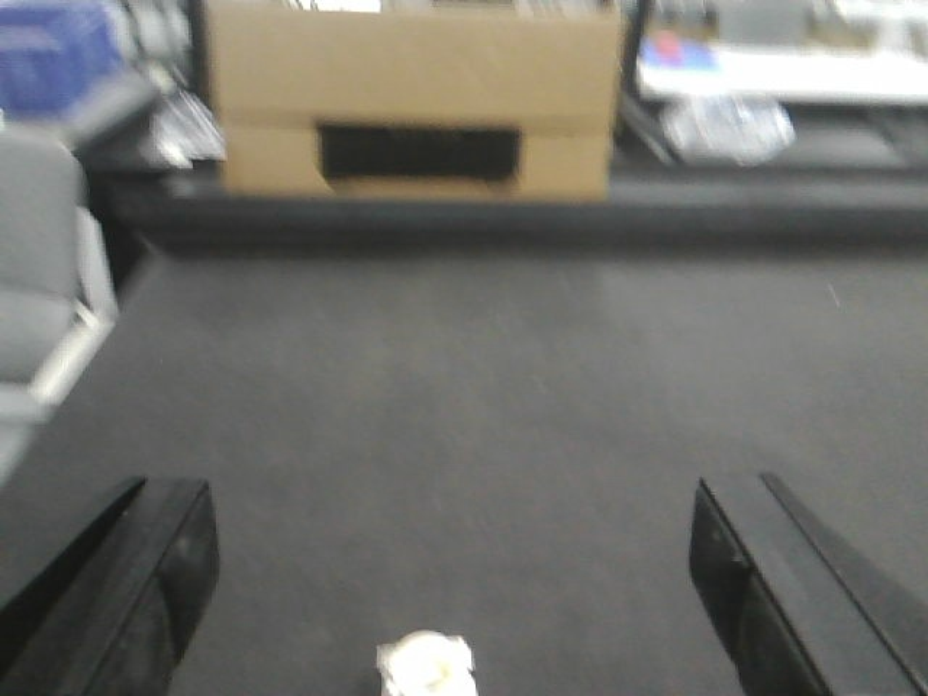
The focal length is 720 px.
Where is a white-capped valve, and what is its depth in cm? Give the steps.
Location: (427, 664)
Endpoints: (376, 662), (473, 662)
Size in pixels = 473 - 376 = 97 px
Actual size ≈ 5.0 cm
Depth = focal length × actual size / size in pixels = 720 × 5.0 / 97 = 37.1 cm
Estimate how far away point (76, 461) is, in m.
0.571
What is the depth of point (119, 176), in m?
1.073
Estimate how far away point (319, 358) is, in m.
0.710
